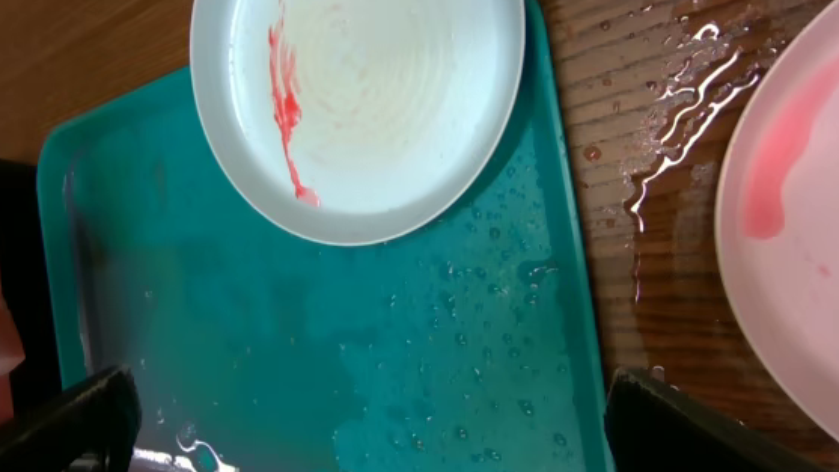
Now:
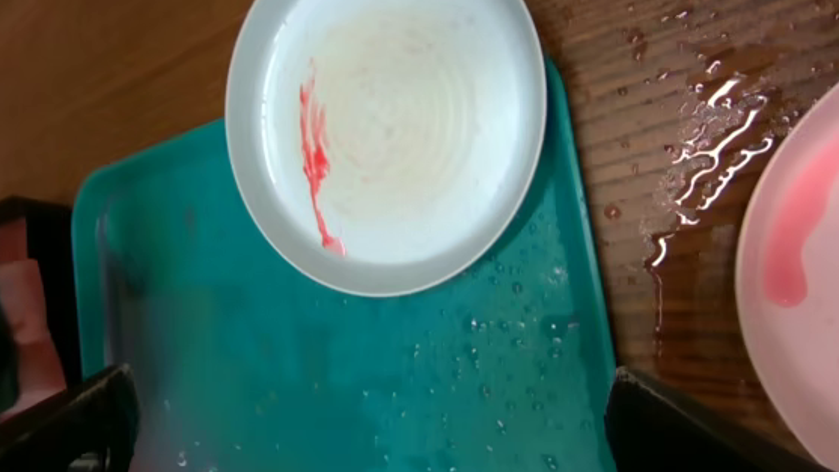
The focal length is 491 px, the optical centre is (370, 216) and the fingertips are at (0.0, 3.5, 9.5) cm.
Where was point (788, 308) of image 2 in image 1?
[765, 240]
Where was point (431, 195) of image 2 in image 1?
[406, 140]
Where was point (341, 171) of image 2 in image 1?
[313, 117]
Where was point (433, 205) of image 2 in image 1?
[408, 151]
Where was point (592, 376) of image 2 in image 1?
[569, 320]
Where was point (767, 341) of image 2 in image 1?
[744, 278]
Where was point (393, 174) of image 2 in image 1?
[367, 119]
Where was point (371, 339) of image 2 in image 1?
[347, 290]
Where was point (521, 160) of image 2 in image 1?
[499, 101]
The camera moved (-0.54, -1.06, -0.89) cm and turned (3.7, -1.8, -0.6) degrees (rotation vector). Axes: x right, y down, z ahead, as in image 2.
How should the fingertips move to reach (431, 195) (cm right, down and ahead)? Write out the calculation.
Match in image 1: (406, 140)
Lens distortion: small
Corrected for the turn = (406, 140) rotated by (-3.7, 1.8, 0.6) degrees = (422, 172)
Shift in y = 172 - 195 = -23 px
Pixels from centre = 172 - 216 = -44 px
Depth = (focal length × move down - pixels from centre × move ahead) / shift = (491 × (-1.06) - (-44) × (-0.89)) / (-23) = (-520.46 - 39.16) / (-23) = -559.62 / (-23) = 24.3 cm
Right of the camera = (x - centre x) × depth / focal length = (431 - 370) × 24.3 / 491 = 3.0 cm
Down from the camera = (y - centre y) × depth / focal length = (195 - 216) × 24.3 / 491 = -1.0 cm
From the fingertips = (right, down, depth) - fingertips = (3.0, -1.0, 24.3) - (0.0, 3.5, 9.5) = (3.0, -4.5, 14.8) cm
Between the fingers? no
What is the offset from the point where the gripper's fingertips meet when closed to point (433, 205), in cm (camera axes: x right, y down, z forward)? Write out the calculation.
Match in image 1: (408, 151)
Lens distortion: small
Corrected for the turn = (408, 151) rotated by (-3.7, 1.8, 0.6) degrees = (424, 183)
Shift in y = 183 - 205 = -22 px
Pixels from centre = 183 - 216 = -33 px
Depth = (focal length × move down - pixels from centre × move ahead) / shift = (491 × (-1.06) - (-33) × (-0.89)) / (-22) = (-520.46 - 29.37) / (-22) = -549.83 / (-22) = 25.0 cm
Right of the camera = (x - centre x) × depth / focal length = (433 - 370) × 25.0 / 491 = 3.2 cm
Down from the camera = (y - centre y) × depth / focal length = (205 - 216) × 25.0 / 491 = -0.6 cm
From the fingertips = (right, down, depth) - fingertips = (3.2, -0.6, 25.0) - (0.0, 3.5, 9.5) = (3.2, -4.1, 15.5) cm
Between the fingers? no
